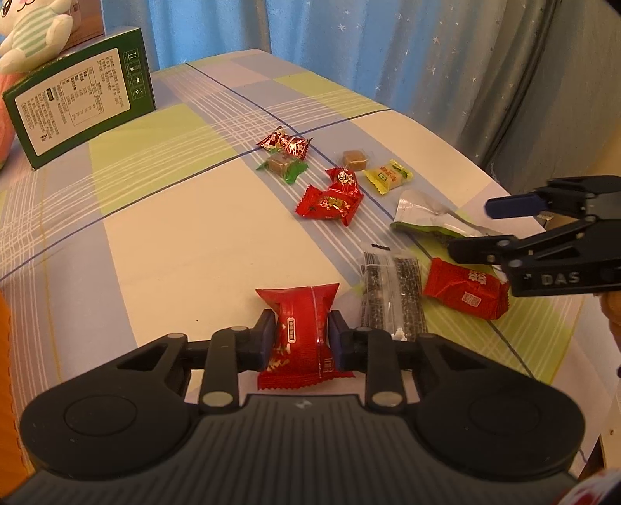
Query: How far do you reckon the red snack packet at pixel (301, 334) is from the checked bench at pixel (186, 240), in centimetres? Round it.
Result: 12 centimetres.
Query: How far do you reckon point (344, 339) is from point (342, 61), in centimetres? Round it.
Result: 77 centimetres.
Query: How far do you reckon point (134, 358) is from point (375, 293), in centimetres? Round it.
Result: 13 centimetres.
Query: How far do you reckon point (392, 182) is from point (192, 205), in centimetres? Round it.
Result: 18 centimetres.
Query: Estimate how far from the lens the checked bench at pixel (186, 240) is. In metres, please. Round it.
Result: 0.21 metres.
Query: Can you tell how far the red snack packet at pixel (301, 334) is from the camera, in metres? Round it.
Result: 0.14 metres.
